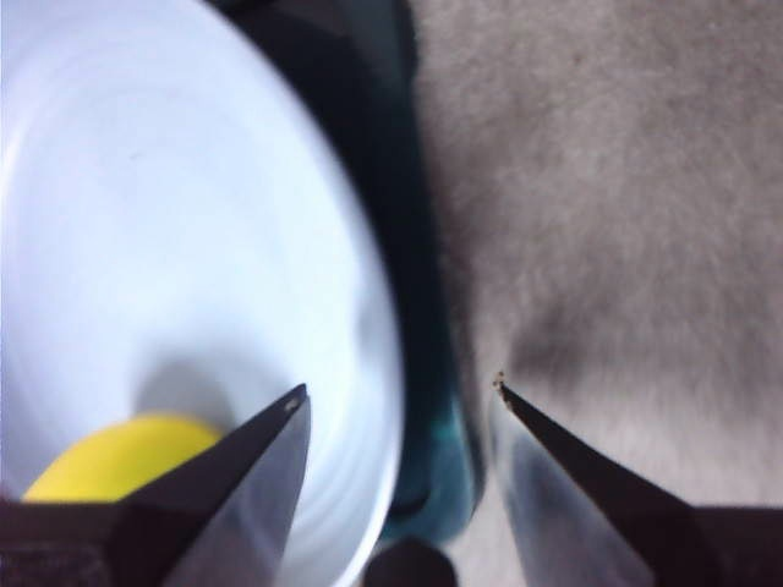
fingertip offset to the plate at column 185, row 245 (mm; count left and down and forward as positive) = [70, -22, 66]
